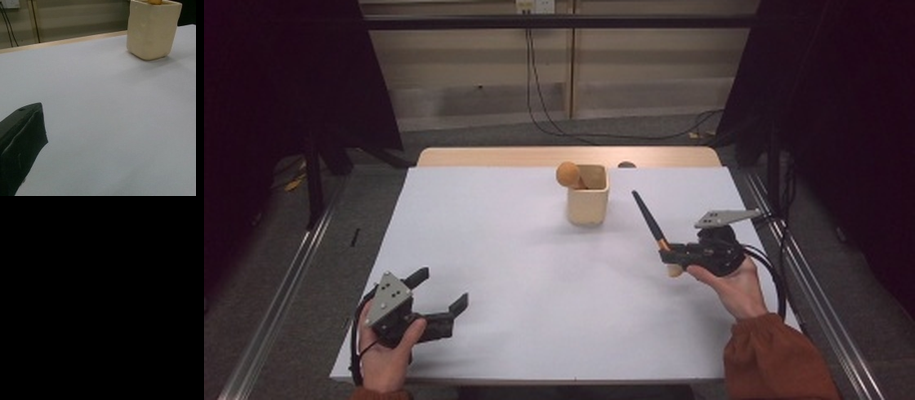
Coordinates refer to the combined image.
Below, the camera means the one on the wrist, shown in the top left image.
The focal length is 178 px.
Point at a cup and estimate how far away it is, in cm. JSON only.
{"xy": [153, 28], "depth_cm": 33.2}
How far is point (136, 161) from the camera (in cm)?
17.9
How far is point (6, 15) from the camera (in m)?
1.206
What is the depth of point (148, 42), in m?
0.348
